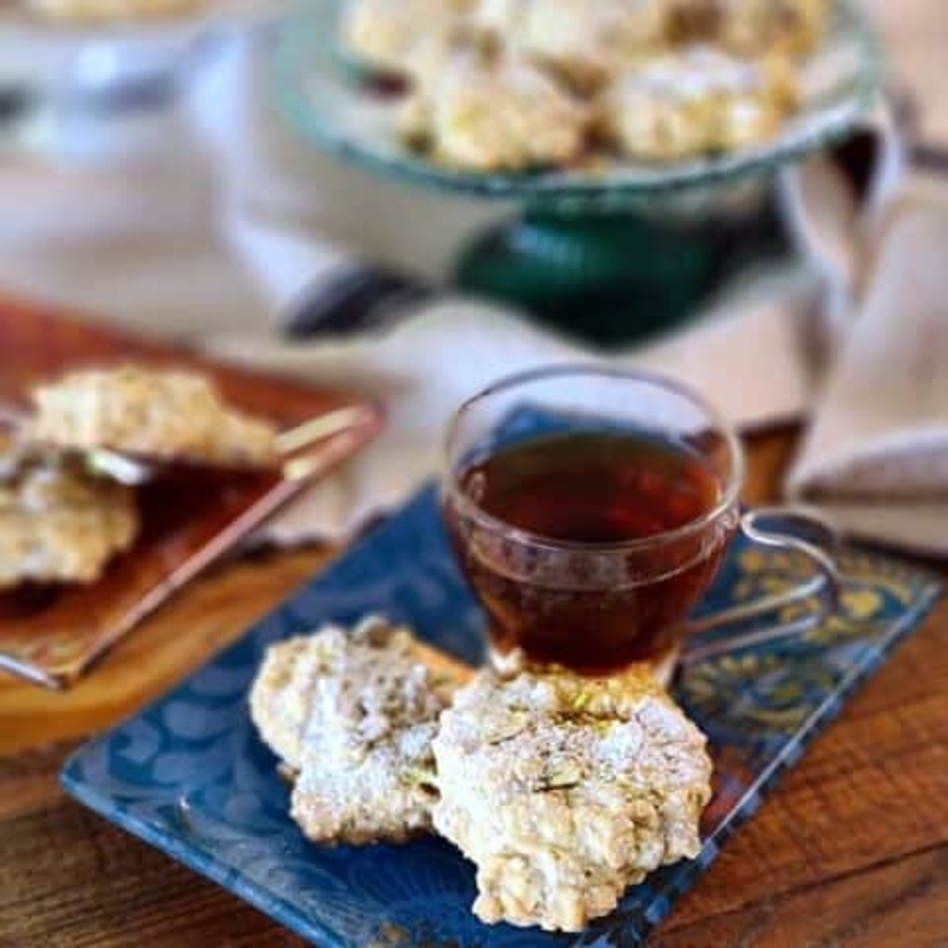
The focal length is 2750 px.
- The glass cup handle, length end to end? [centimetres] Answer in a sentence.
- Judging from the image, the glass cup handle is about 5.1 cm long.
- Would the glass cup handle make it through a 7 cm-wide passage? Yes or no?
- yes
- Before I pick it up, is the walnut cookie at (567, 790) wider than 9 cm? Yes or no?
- no
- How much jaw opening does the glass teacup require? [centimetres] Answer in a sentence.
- The width of the glass teacup is 7.9 cm.
